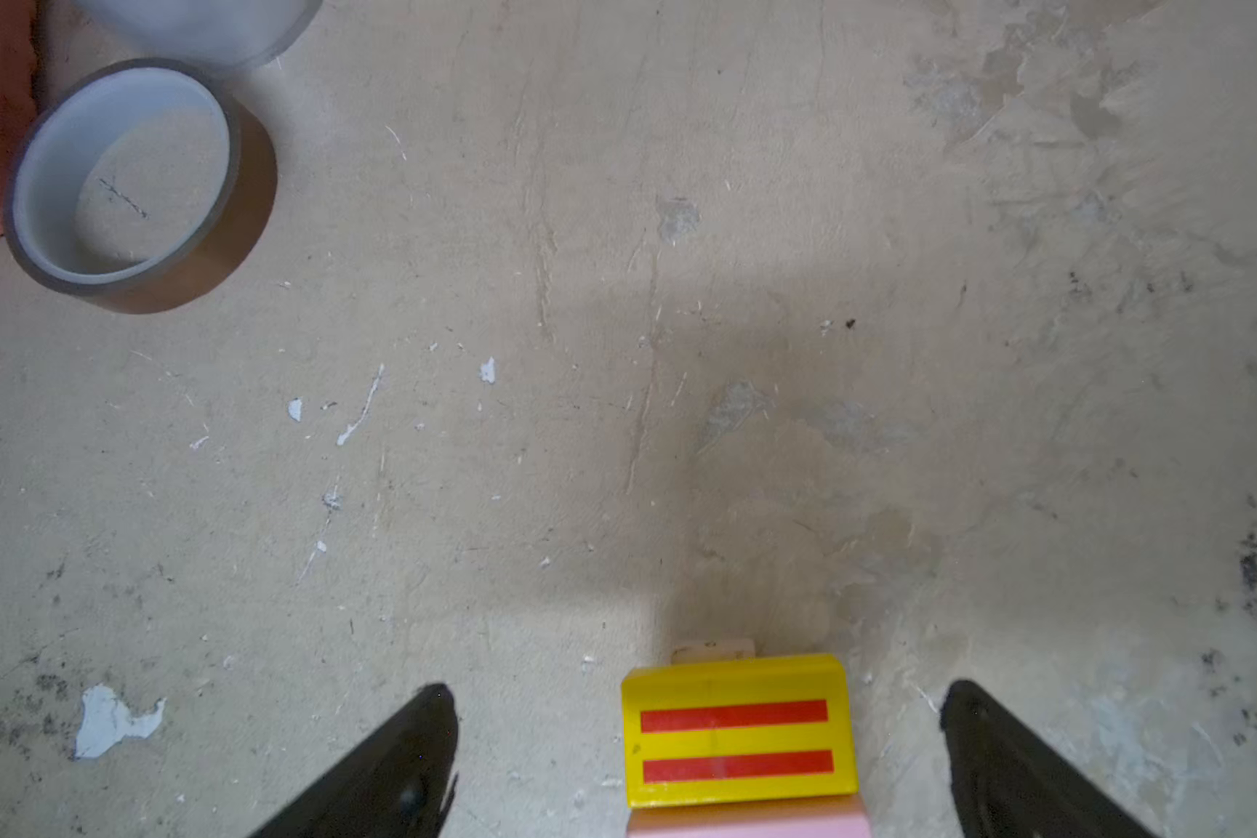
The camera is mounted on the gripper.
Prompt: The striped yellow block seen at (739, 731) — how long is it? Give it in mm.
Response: About 57 mm.

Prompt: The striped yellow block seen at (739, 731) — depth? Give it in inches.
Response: That's 4.9 in.

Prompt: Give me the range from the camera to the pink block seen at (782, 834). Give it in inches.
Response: About 4.7 in.

